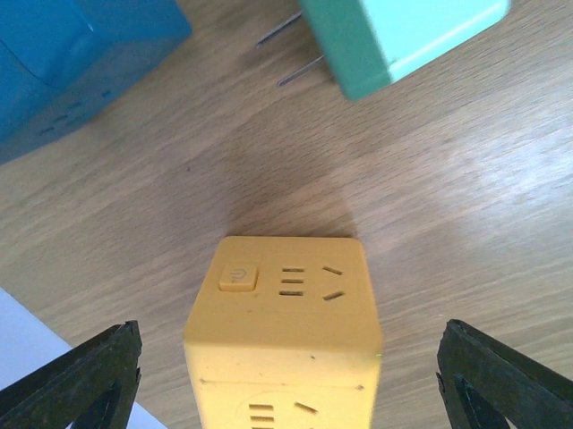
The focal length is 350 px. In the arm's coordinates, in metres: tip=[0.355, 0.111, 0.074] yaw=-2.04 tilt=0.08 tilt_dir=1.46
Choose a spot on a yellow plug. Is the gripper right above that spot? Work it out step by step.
Yellow plug: pixel (283, 334)
Spot straight below the gripper: (289, 323)
Error right in the image ≈ -0.001 m
Error up in the image ≈ -0.002 m
Image right, in the arm's axes = (cos(yaw), sin(yaw)) = (cos(-2.04), sin(-2.04)) = (-0.452, -0.892)
Image up, in the arm's axes = (-sin(yaw), cos(yaw)) = (0.892, -0.452)
Move = error right × image right + error up × image up = -0.001 × (-0.452, -0.892) + (-0.002) × (0.892, -0.452) = (-0.001, 0.002) m
Goal = tip + move = (0.355, 0.111) + (-0.001, 0.002) = (0.354, 0.113) m
Length of the move = √((-0.001)² + 0.002²) = 0.002 m
Lined up (within 0.02 m)? 0.002 < 0.02, so yes
